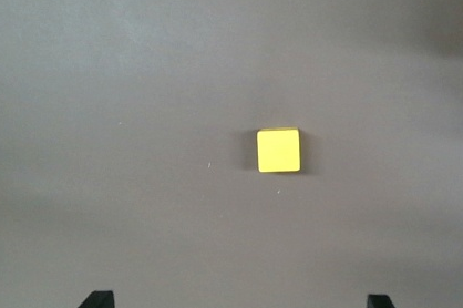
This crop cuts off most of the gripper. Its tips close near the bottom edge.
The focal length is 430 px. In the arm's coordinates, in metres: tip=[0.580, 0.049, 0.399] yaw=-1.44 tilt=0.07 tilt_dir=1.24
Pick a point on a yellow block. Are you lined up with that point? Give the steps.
Yellow block: at (278, 144)
Going straight down, the gripper lands at: (279, 172)
Gap right in the picture ≈ -0.001 m
Gap up in the picture ≈ 0.034 m
Picture right, in the arm's axes = (cos(yaw), sin(yaw)) = (cos(-1.44), sin(-1.44)) = (0.130, -0.991)
Picture up, in the arm's axes = (-sin(yaw), cos(yaw)) = (0.991, 0.130)
Move = gap right · picture right + gap up · picture up = -0.001 · (0.130, -0.991) + 0.034 · (0.991, 0.130) = (0.034, 0.005) m
Goal = tip + move = (0.580, 0.049) + (0.034, 0.005) = (0.614, 0.054) m
Length of the move = √(0.034² + 0.005²) = 0.034 m
Lined up (within 0.02 m)? 0.034 ≥ 0.02, so no
